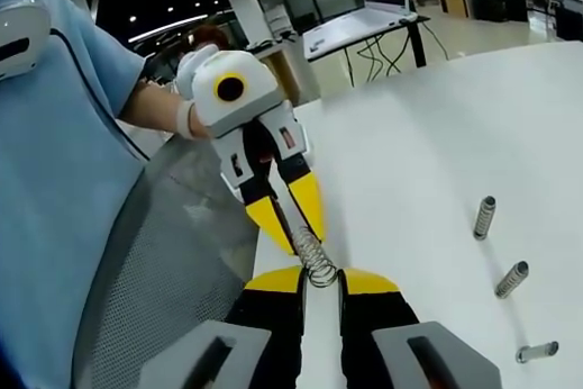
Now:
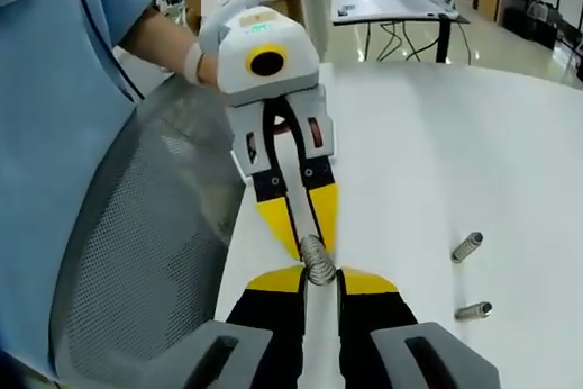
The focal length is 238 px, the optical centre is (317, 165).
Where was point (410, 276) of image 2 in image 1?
[436, 266]
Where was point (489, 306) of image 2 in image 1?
[524, 265]
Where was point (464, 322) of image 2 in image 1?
[507, 295]
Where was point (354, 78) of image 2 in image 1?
[342, 104]
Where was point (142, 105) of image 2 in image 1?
[149, 165]
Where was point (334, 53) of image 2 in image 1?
[326, 94]
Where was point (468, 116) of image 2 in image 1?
[456, 103]
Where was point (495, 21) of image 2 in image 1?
[468, 16]
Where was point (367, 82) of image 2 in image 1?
[355, 104]
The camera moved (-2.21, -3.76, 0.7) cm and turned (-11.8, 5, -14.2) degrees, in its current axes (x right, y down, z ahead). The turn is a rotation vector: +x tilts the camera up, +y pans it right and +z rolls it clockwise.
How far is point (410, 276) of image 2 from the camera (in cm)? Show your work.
In image 1: (436, 266)
Lens distortion: too large to triangulate
Depth by eye ≈ 22.0 cm
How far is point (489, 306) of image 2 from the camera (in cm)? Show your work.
In image 1: (524, 265)
Lens distortion: too large to triangulate
Depth by eye ≈ 13.5 cm
